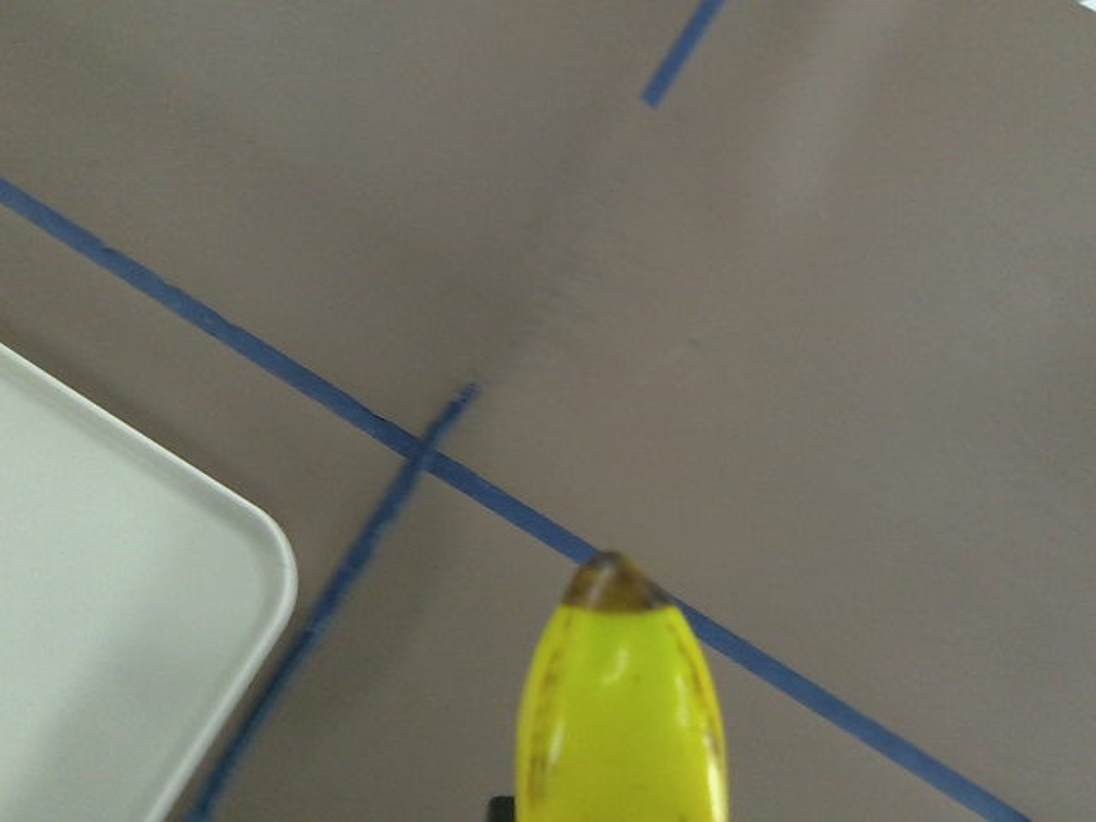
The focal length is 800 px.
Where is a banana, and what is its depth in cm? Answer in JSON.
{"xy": [619, 718], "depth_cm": 11.2}
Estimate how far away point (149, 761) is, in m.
0.306
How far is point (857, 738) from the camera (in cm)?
33.2
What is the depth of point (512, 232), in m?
0.372
